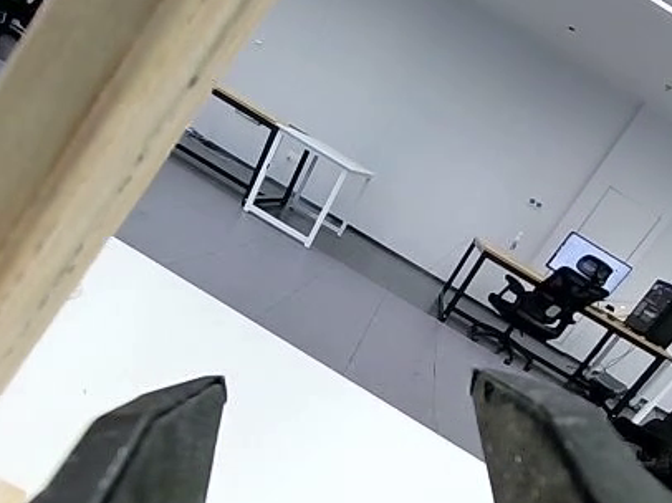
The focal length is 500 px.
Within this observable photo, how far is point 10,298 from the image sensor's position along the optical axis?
0.10 metres

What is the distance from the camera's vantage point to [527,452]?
0.07 meters

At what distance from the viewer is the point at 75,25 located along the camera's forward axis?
0.09m

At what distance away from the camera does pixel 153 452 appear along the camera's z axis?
0.225 feet

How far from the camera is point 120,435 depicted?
0.07m

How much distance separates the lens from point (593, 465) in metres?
0.06

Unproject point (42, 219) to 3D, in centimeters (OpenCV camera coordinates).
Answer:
(-5.4, -0.5, 9.8)

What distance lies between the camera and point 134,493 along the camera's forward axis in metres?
0.06

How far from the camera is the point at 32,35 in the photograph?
0.306ft

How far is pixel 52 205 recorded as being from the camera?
0.10 meters
